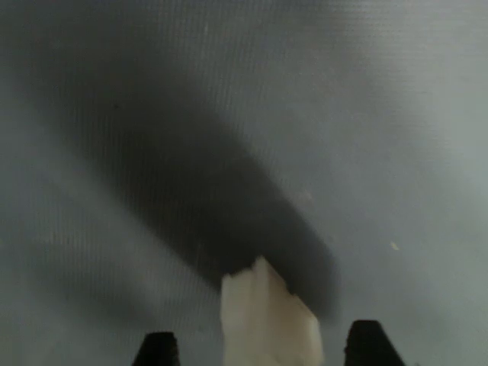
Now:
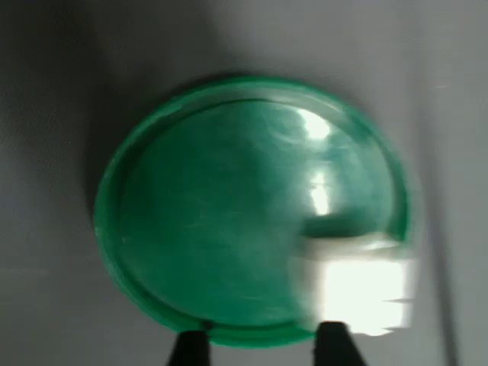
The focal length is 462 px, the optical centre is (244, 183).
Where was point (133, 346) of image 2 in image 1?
out of view
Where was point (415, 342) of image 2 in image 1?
out of view
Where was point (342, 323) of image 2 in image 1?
on the gripper
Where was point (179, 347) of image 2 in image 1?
on the gripper
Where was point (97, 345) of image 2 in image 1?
out of view
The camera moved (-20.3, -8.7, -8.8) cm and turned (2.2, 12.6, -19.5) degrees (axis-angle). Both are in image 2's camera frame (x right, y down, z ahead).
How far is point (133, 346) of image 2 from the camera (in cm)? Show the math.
In image 1: out of view, so can't triangulate
Estimated depth: about 15.6 cm
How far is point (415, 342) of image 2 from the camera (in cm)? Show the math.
In image 1: out of view, so can't triangulate
Estimated depth: about 16.1 cm
